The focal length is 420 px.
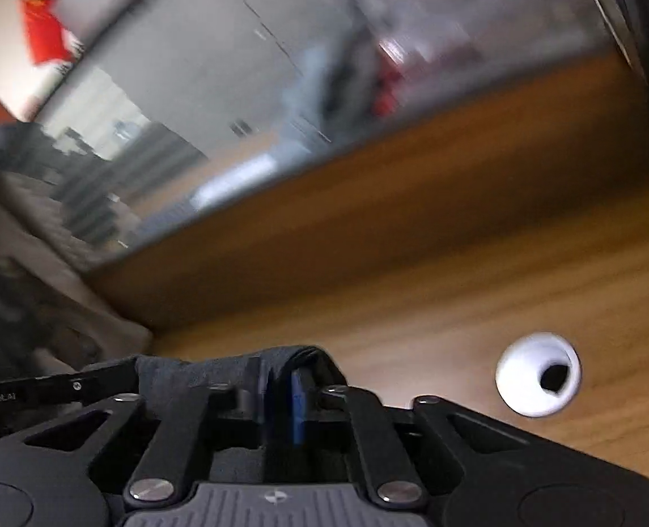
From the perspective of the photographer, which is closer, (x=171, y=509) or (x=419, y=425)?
(x=171, y=509)

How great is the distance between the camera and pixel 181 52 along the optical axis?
34.8 centimetres

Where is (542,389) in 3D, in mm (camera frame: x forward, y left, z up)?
(239, -143, -80)

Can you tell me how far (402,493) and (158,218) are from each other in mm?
458

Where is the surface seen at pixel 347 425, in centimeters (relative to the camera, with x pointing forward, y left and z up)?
(8.5, -0.5, -3.4)

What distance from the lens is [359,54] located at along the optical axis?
35.4 centimetres

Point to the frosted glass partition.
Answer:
(231, 73)

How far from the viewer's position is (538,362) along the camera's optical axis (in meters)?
0.253

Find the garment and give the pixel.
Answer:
(198,373)

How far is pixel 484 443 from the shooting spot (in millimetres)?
73

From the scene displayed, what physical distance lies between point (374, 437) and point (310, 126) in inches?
14.21

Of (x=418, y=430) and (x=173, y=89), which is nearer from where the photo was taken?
(x=418, y=430)

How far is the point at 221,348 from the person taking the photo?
47.9cm

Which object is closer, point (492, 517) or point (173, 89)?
point (492, 517)

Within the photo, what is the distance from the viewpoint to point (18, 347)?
493 millimetres

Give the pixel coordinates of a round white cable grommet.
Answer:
[538, 381]

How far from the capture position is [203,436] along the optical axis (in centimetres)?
7.3

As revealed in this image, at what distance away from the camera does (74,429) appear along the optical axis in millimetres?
68

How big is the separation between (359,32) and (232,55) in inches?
4.72
